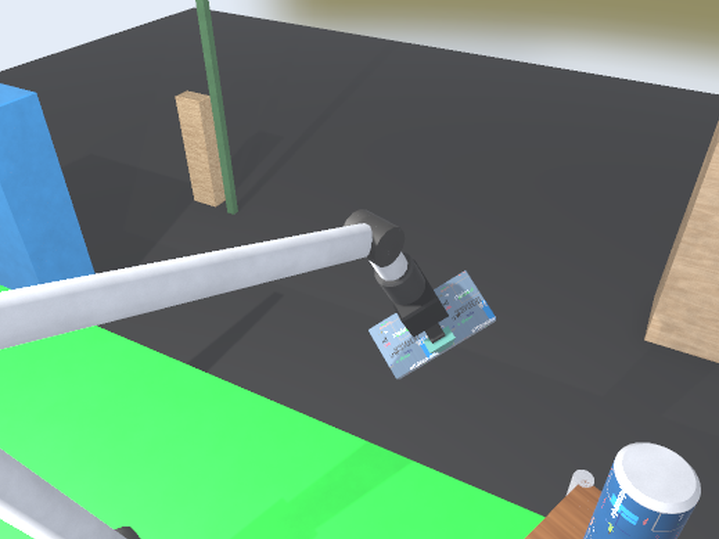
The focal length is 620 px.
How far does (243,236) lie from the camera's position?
9.164 feet

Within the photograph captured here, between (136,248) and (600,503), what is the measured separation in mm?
2571

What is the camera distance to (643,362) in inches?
84.38

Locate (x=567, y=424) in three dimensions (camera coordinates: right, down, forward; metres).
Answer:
(0.654, 0.489, 1.925)

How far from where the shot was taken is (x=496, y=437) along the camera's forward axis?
1.888 metres

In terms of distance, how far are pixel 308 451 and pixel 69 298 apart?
576mm

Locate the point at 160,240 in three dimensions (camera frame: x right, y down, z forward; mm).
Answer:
(-881, -128, 2767)

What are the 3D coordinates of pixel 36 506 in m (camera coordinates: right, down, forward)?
(-0.274, 0.201, 0.533)

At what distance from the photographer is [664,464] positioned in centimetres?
39.5

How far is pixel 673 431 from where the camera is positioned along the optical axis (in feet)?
6.231

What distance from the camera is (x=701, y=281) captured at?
200.9cm

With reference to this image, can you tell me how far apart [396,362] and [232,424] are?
301 millimetres

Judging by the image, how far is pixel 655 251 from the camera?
2.692m

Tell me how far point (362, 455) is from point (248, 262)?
1.580 feet

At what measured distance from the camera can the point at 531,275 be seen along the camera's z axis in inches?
100.61

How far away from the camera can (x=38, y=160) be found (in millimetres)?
1986
